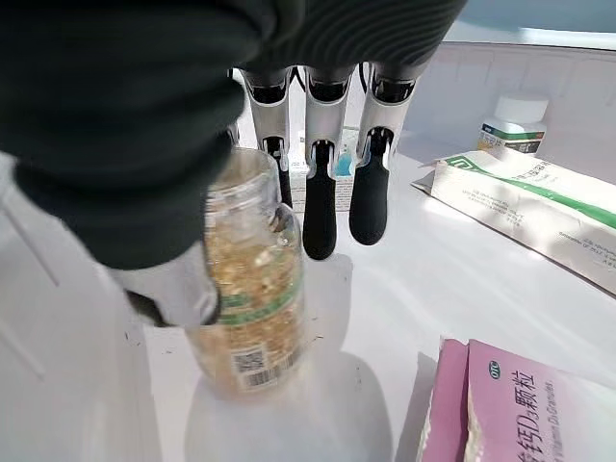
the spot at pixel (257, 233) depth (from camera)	108 mm
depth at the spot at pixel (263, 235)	110 mm
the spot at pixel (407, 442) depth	132 mm
